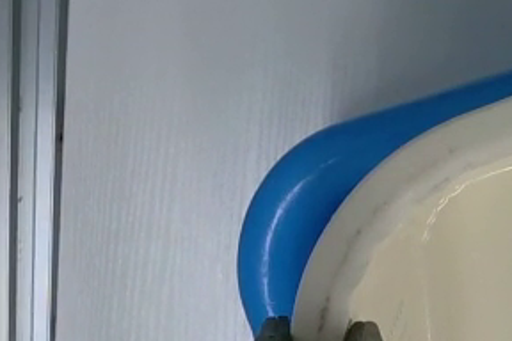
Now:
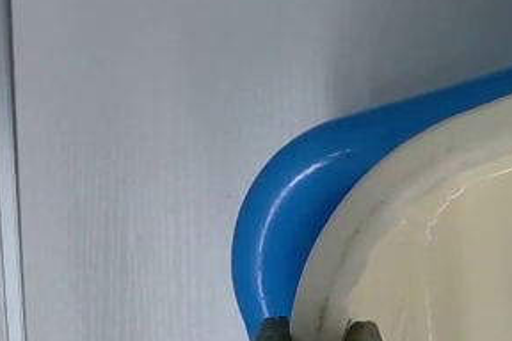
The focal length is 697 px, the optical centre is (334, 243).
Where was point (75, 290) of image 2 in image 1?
[109, 270]
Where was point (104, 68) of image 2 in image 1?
[160, 42]
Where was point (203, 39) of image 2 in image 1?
[268, 21]
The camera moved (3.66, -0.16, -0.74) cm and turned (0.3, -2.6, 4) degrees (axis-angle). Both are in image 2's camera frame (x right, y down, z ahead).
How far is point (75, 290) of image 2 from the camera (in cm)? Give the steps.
In image 1: (109, 270)
Lens distortion: small
With the camera's turn undone = (109, 270) rotated by (-0.3, 2.6, -4) degrees = (146, 288)
Disparity in x = 146 - 75 = 71 px
Pixels from centre = 146 - 334 = -188 px
Depth = (focal length × move right - pixels from centre × move ahead) / disparity = (697 × 3.66 - (-188) × (-0.74)) / 71 = (2551.02 - 139.12) / 71 = 2411.9 / 71 = 34.0 cm
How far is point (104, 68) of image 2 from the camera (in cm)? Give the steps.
In image 1: (160, 42)
Lens distortion: small
With the camera's turn undone = (160, 42) rotated by (-0.3, 2.6, -4) degrees = (180, 59)
Disparity in x = 180 - 104 = 76 px
Pixels from centre = 180 - 334 = -154 px
Depth = (focal length × move right - pixels from centre × move ahead) / disparity = (697 × 3.66 - (-154) × (-0.74)) / 76 = (2551.02 - 113.96) / 76 = 2437.06 / 76 = 32.1 cm
